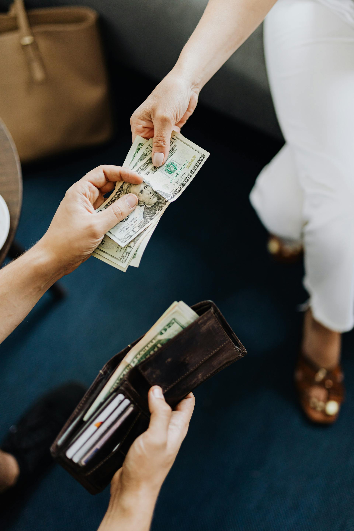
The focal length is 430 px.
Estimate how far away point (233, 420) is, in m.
0.739
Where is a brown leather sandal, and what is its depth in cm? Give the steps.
Pixel: (324, 382)
Edges: (301, 353), (332, 423)
Span in pixels = sqrt((332 - 301)**2 + (423 - 353)**2) = 77 px
True span ~ 13.5 cm
Distance from the camera = focal length * true span / span in pixels = 430 * 13.5 / 77 = 75.4 cm
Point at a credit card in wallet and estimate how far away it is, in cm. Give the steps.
Pixel: (94, 426)
Edges: (66, 456), (122, 394)
Span in pixels = sqrt((122 - 66)**2 + (456 - 394)**2) = 84 px
True span ~ 7.9 cm
Distance from the camera = focal length * true span / span in pixels = 430 * 7.9 / 84 = 40.4 cm
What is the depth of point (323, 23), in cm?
58.3
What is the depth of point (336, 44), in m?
0.577
